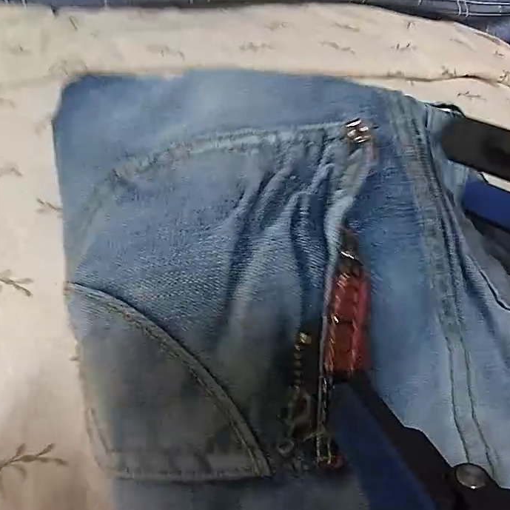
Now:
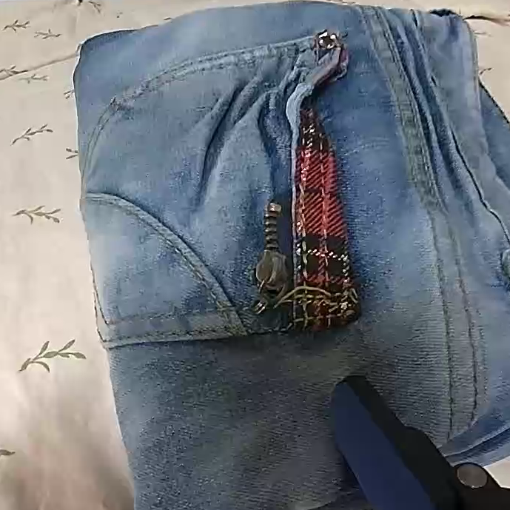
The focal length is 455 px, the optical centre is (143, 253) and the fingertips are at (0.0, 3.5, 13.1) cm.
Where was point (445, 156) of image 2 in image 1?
[462, 269]
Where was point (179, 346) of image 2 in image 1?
[198, 485]
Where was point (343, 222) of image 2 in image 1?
[370, 355]
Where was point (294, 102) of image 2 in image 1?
[335, 218]
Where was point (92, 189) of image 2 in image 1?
[88, 283]
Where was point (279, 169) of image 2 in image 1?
[309, 292]
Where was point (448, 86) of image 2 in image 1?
[460, 182]
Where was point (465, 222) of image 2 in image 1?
[484, 331]
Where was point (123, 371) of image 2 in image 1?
[129, 505]
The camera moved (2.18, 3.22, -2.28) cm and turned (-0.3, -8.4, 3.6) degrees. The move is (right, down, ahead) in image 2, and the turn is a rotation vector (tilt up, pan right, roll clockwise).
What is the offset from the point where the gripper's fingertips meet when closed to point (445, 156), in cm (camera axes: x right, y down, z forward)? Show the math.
Same point in image 1: (462, 269)
Lens distortion: too large to triangulate
Estimated depth ≈ 12.9 cm
Right of the camera ≈ 10.4 cm
Down from the camera ≈ -3.3 cm
Offset = (right, down, depth) - fingertips = (10.4, -3.3, 12.9) - (0.0, 3.5, 13.1) = (10.4, -6.8, -0.2) cm
Would closing now pinch that exact spot? no
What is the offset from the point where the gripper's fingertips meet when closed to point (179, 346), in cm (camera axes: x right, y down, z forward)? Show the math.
Same point in image 1: (198, 485)
Lens distortion: too large to triangulate
Estimated depth ≈ 12.3 cm
Right of the camera = (x - centre x) * depth / focal length = (179 - 143) * 12.3 / 455 = 1.0 cm
Down from the camera = (y - centre y) * depth / focal length = (346 - 253) * 12.3 / 455 = 2.5 cm
Offset = (right, down, depth) - fingertips = (1.0, 2.5, 12.3) - (0.0, 3.5, 13.1) = (1.0, -1.0, -0.8) cm
Would closing now pinch that exact spot? maybe
